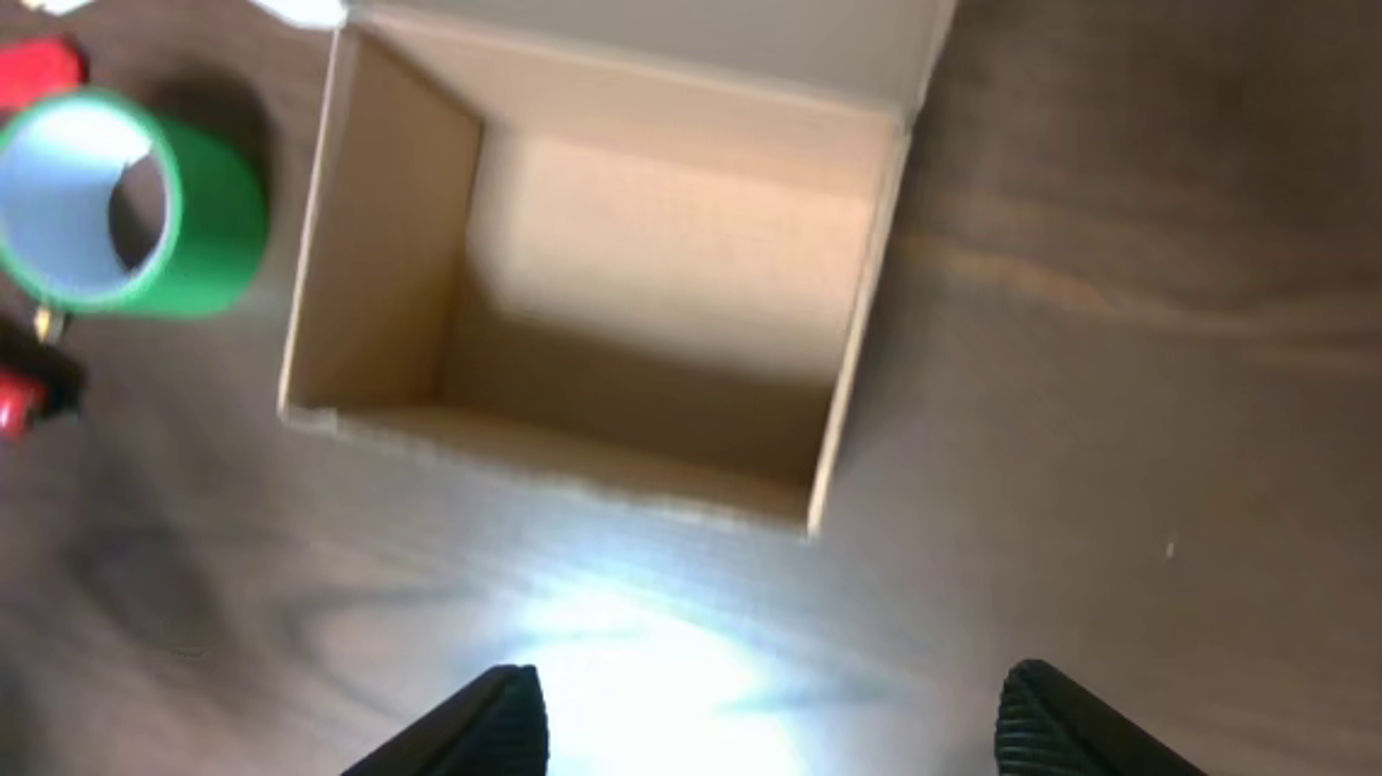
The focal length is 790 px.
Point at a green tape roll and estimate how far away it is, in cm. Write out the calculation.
Position in the image: (83, 134)
Endpoints: (133, 105), (133, 311)
Span in the image = 311 − 105 = 206 px
Physical span ≈ 8.6 cm
Depth = focal length × physical span ÷ span in the image = 790 × 8.6 ÷ 206 = 33.0 cm
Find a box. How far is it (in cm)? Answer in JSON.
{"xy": [600, 204], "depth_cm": 35.6}
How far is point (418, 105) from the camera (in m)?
0.304
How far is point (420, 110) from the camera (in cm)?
30.7
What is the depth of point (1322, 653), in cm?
33.7
